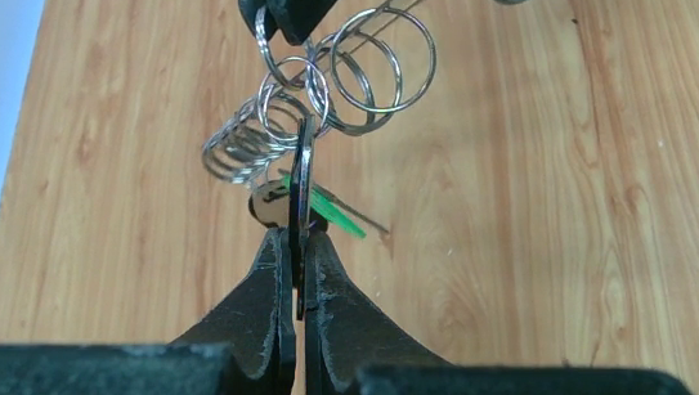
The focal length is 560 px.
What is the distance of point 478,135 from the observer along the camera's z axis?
364 millimetres

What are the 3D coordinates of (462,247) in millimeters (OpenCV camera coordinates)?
(68, 30, 348)

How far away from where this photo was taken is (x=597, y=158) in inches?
12.82

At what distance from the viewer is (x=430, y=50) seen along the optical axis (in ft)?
1.300

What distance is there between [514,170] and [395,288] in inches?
4.09

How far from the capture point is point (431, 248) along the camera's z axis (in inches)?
14.06

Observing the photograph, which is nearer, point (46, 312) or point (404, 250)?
point (404, 250)

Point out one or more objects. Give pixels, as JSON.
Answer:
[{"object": "keyring", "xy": [366, 102]}, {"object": "green tag", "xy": [335, 212]}]

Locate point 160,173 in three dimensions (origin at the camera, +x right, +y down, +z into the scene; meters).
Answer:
(-0.176, -0.023, 0.503)

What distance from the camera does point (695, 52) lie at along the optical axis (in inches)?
12.45

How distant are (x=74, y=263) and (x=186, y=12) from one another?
10.91 inches

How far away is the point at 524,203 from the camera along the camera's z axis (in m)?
0.338

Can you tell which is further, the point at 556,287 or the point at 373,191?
the point at 373,191

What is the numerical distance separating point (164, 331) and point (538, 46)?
1.149 ft

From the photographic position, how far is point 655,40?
1.078 feet

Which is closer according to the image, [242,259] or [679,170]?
[679,170]

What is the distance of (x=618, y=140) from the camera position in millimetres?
323

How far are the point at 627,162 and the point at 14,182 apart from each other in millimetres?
630
